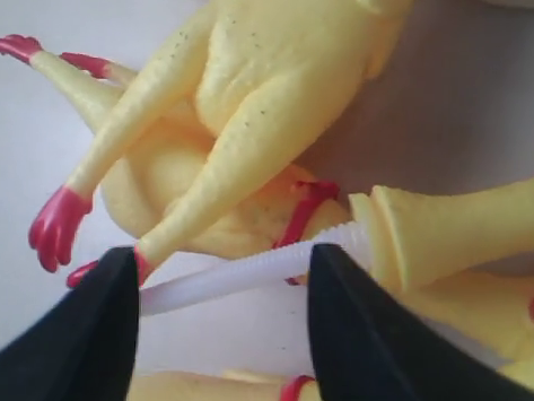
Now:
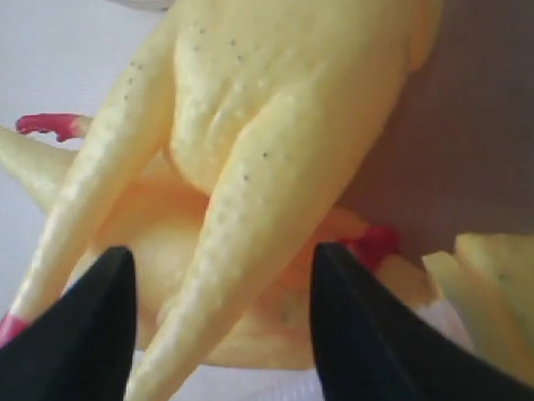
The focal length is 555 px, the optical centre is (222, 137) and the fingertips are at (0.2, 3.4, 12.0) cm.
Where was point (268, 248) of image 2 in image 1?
[253, 171]
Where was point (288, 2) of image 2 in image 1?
[295, 16]
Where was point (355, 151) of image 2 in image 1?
[319, 123]
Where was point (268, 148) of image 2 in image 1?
[264, 108]
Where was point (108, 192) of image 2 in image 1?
[147, 119]
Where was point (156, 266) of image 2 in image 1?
[169, 175]
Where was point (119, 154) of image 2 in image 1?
[160, 93]
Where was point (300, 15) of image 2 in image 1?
[301, 26]
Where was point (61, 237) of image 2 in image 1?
[109, 143]
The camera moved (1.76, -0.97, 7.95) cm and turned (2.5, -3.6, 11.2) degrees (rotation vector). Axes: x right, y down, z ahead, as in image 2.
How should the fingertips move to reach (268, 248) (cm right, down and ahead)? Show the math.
Same point in image 1: (253, 171)
Lens distortion: small
With the camera's turn undone = (253, 171) rotated by (-2.5, 3.6, -11.2) degrees = (297, 185)
Parallax in y = 185 - 248 = -63 px
Pixels from centre = 185 - 137 = 48 px
Depth = (focal length * move down - pixels from centre * move ahead) / parallax = (555 * (-0.97) - 48 * 7.95) / (-63) = (-538.35 - 381.6) / (-63) = -919.95 / (-63) = 14.6 cm
Right of the camera = (x - centre x) * depth / focal length = (268 - 222) * 14.6 / 555 = 1.2 cm
Down from the camera = (y - centre y) * depth / focal length = (248 - 137) * 14.6 / 555 = 2.9 cm
Offset = (right, down, depth) - fingertips = (1.2, 2.9, 14.6) - (0.2, 3.4, 12.0) = (1.0, -0.5, 2.6) cm
Is that point where the fingertips would close? no
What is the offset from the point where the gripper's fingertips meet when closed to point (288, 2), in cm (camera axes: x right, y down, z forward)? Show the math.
Same point in image 1: (295, 16)
Lens distortion: small
With the camera's turn undone = (295, 16) rotated by (-2.5, 3.6, -11.2) degrees = (307, 25)
Parallax in y = 25 - 2 = 23 px
Pixels from centre = 25 - 137 = -112 px
Depth = (focal length * move down - pixels from centre * move ahead) / parallax = (555 * (-0.97) - (-112) * 7.95) / 23 = (-538.35 - (-890.4)) / 23 = 352.05 / 23 = 15.3 cm
Right of the camera = (x - centre x) * depth / focal length = (288 - 222) * 15.3 / 555 = 1.8 cm
Down from the camera = (y - centre y) * depth / focal length = (2 - 137) * 15.3 / 555 = -3.7 cm
Offset = (right, down, depth) - fingertips = (1.8, -3.7, 15.3) - (0.2, 3.4, 12.0) = (1.6, -7.1, 3.3) cm
Is that point where the fingertips would close? no
